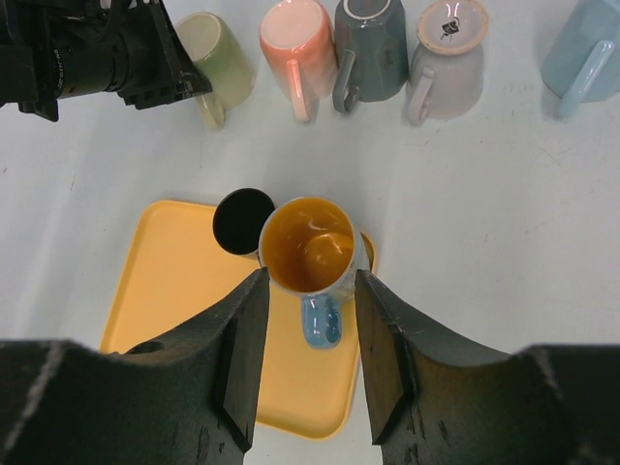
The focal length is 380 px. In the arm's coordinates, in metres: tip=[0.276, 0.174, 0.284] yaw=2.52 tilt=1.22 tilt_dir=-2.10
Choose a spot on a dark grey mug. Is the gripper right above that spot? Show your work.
Dark grey mug: pixel (371, 31)
Spot straight below the gripper: (382, 329)
Error right in the picture ≈ 0.018 m (as if seen from straight overhead; perspective puts the point's pixel left of the landing spot)
Error up in the picture ≈ 0.276 m
Picture right, in the arm's axes = (cos(yaw), sin(yaw)) = (cos(2.52), sin(2.52)) = (-0.813, 0.582)
Picture up, in the arm's axes = (-sin(yaw), cos(yaw)) = (-0.582, -0.813)
Move = error right · picture right + error up · picture up = 0.018 · (-0.813, 0.582) + 0.276 · (-0.582, -0.813) = (-0.175, -0.214) m
New position = tip + move = (0.276, 0.174) + (-0.175, -0.214) = (0.101, -0.040) m
Distance to move = √((-0.175)² + (-0.214)²) = 0.276 m
Lined up (within 0.02 m)? 0.276 ≥ 0.02, so no
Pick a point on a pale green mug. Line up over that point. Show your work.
Pale green mug: pixel (209, 43)
Spot straight below the gripper: (382, 329)
Error right in the picture ≈ -0.165 m
Error up in the picture ≈ 0.317 m
Picture right, in the arm's axes = (cos(yaw), sin(yaw)) = (cos(2.52), sin(2.52)) = (-0.813, 0.582)
Picture up, in the arm's axes = (-sin(yaw), cos(yaw)) = (-0.582, -0.813)
Move = error right · picture right + error up · picture up = -0.165 · (-0.813, 0.582) + 0.317 · (-0.582, -0.813) = (-0.050, -0.354) m
New position = tip + move = (0.276, 0.174) + (-0.050, -0.354) = (0.226, -0.180) m
Distance to move = √((-0.050)² + (-0.354)²) = 0.358 m
Lined up before moving (within 0.02 m)? 0.358 ≥ 0.02, so no
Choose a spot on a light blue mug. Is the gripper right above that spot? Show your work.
Light blue mug: pixel (582, 63)
Spot straight below the gripper: (382, 329)
Error right in the picture ≈ 0.212 m
Error up in the picture ≈ 0.237 m
Picture right, in the arm's axes = (cos(yaw), sin(yaw)) = (cos(2.52), sin(2.52)) = (-0.813, 0.582)
Picture up, in the arm's axes = (-sin(yaw), cos(yaw)) = (-0.582, -0.813)
Move = error right · picture right + error up · picture up = 0.212 · (-0.813, 0.582) + 0.237 · (-0.582, -0.813) = (-0.310, -0.069) m
New position = tip + move = (0.276, 0.174) + (-0.310, -0.069) = (-0.034, 0.105) m
Distance to move = √((-0.310)² + (-0.069)²) = 0.318 m
Lined up (within 0.02 m)? 0.318 ≥ 0.02, so no
